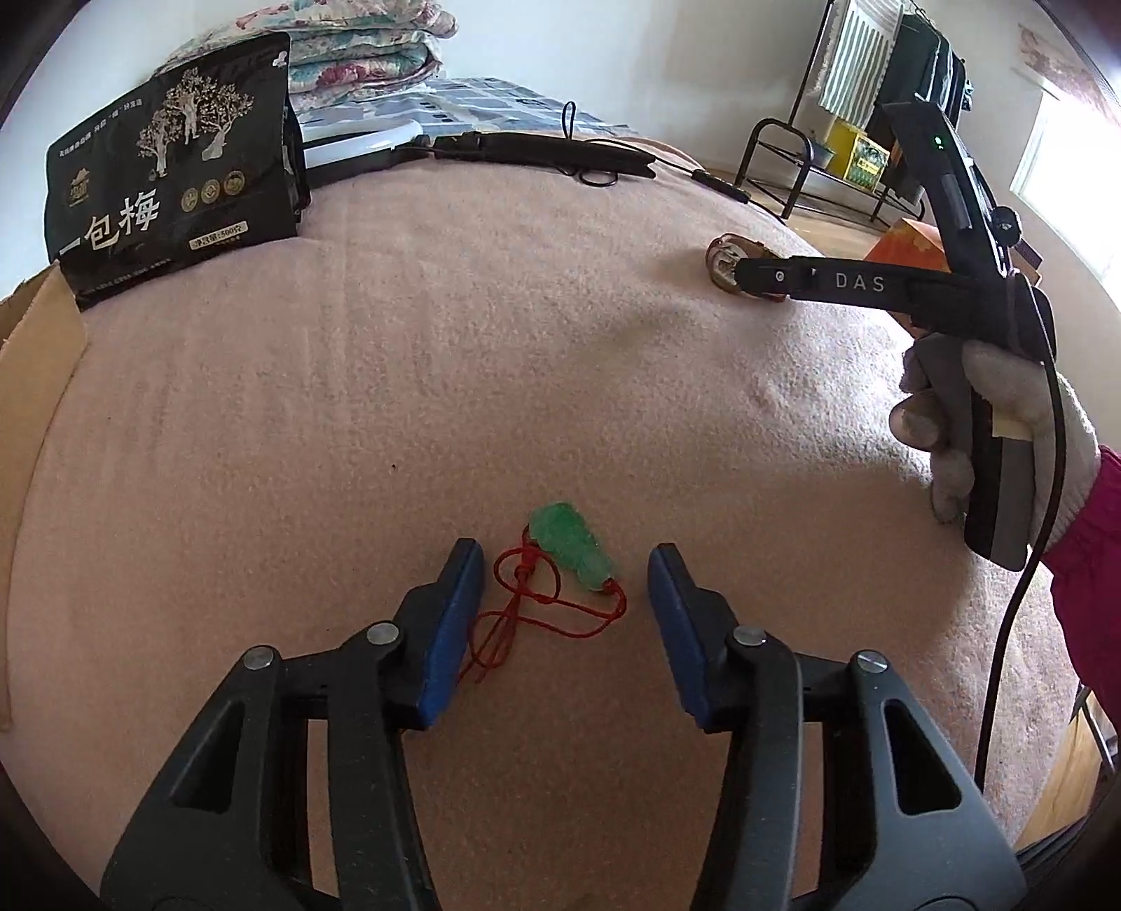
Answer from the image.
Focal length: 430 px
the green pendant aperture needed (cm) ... 1.4
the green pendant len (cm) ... 3.0
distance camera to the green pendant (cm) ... 12.6
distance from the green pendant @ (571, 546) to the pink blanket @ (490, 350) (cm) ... 9.0
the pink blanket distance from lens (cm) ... 17.4
